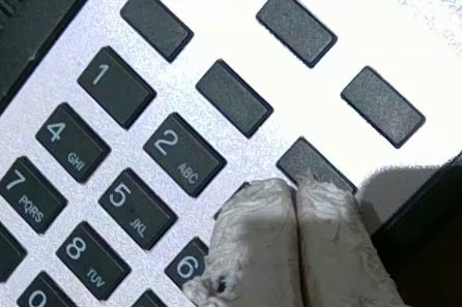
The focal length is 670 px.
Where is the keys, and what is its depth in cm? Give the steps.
Position in the image: (112, 203)
Endpoints: (112, 184), (163, 235)
Apparent size = sqrt((163 - 112)**2 + (235 - 184)**2) = 72 px
True size ~ 1.5 cm
Distance from the camera = focal length * true size / apparent size = 670 * 1.5 / 72 = 14.0 cm
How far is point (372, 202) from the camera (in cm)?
12.6
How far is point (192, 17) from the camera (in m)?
0.133
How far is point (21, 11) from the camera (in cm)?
14.3
